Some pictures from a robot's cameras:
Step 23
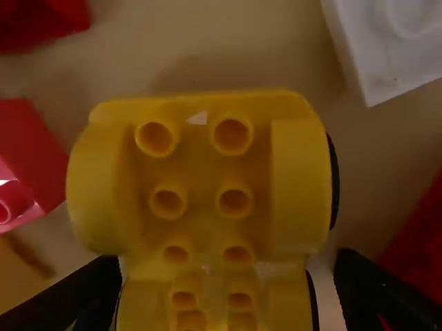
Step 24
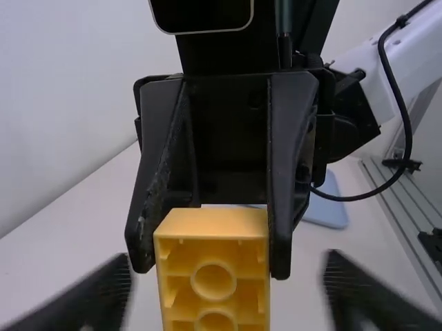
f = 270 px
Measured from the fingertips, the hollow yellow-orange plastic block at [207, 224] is 0.026 metres away.
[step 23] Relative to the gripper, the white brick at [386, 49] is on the right.
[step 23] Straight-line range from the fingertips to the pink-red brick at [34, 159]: 0.070 metres.
